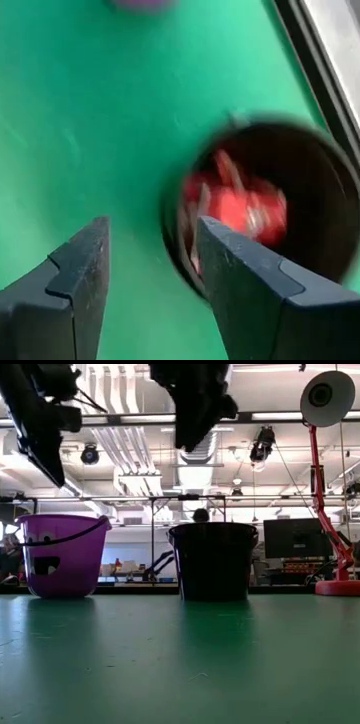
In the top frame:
forward distance from the gripper tips along the tool axis to the black cup at pixel (324, 191): 15.4 cm
left/right shift for the black cup at pixel (324, 191): 14.8 cm to the right
